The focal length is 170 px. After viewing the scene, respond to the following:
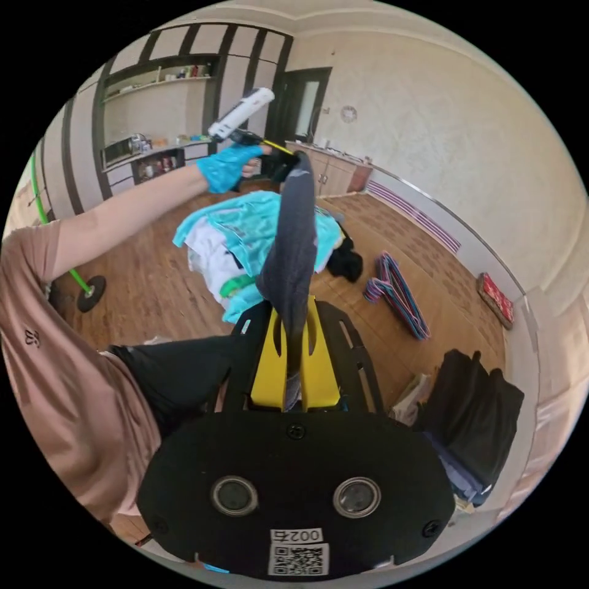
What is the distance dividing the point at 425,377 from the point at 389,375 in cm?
14.9

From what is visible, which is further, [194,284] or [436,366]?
[194,284]

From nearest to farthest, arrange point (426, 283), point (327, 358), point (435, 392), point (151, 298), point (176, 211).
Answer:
point (327, 358), point (435, 392), point (426, 283), point (151, 298), point (176, 211)

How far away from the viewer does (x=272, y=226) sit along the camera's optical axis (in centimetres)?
81.2

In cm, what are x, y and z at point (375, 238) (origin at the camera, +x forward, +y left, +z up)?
(117.3, -59.2, 45.0)

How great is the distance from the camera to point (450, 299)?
0.954 meters

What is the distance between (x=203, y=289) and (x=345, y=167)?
6.742 feet

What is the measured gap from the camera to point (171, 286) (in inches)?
50.56

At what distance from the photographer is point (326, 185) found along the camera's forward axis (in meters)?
1.973

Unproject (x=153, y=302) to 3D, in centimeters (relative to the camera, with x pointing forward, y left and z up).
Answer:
(116.0, 121.3, -3.4)

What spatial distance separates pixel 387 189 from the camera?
1789mm

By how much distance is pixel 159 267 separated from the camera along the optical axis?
1.383m

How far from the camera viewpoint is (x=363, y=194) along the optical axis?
188.7 centimetres

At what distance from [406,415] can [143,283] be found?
2.043 meters

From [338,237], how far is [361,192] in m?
1.688

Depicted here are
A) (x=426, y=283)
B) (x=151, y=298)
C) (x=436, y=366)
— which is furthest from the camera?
(x=151, y=298)

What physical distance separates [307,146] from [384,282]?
89.50 inches

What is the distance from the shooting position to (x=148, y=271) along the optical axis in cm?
132.6

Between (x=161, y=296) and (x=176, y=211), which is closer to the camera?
(x=161, y=296)

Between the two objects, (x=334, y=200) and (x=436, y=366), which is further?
(x=334, y=200)

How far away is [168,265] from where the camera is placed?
141.5 cm

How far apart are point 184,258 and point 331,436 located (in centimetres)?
190.4

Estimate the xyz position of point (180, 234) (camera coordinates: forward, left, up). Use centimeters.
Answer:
(77.2, 63.0, 34.8)
